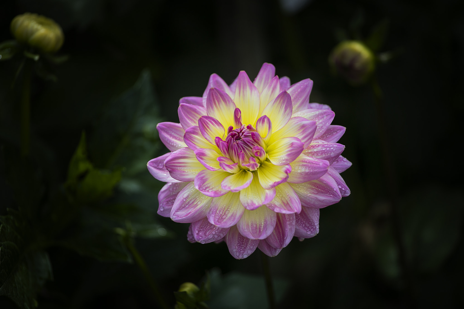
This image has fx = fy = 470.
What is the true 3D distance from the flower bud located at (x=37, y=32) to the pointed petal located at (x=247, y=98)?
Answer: 5.3 in
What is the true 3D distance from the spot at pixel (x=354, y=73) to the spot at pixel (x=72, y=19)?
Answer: 8.3 in
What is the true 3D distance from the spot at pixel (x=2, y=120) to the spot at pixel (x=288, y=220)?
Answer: 9.0 in
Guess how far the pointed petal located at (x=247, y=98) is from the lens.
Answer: 9.7 in
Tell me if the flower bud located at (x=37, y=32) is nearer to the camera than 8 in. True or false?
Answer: False
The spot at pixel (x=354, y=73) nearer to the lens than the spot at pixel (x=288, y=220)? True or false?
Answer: False
